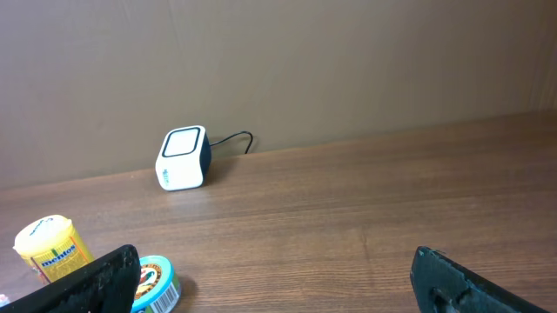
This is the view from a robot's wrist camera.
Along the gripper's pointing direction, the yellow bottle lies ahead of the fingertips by 170 mm.
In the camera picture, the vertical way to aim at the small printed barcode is down.
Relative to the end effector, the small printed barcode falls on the left.
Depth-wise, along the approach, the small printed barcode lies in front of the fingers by 132 mm.
